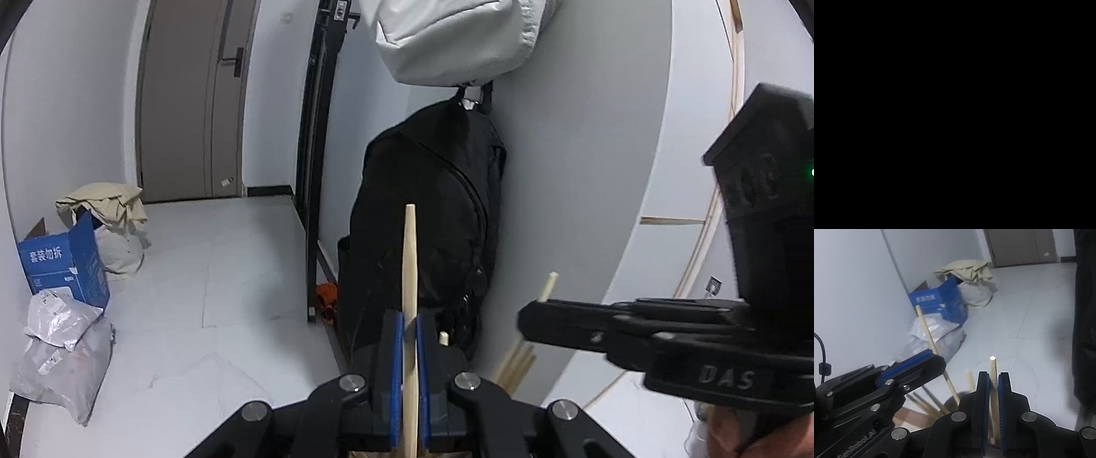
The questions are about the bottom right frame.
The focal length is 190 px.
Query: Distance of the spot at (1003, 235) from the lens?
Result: ~1.81 meters
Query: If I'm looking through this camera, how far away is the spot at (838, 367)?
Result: ~0.88 meters
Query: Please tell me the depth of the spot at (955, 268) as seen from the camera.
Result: ~1.35 meters
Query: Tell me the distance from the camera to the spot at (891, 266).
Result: ~1.10 meters
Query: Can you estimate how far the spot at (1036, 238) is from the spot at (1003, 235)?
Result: ~0.37 meters
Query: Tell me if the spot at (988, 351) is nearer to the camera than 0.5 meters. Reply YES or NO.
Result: NO
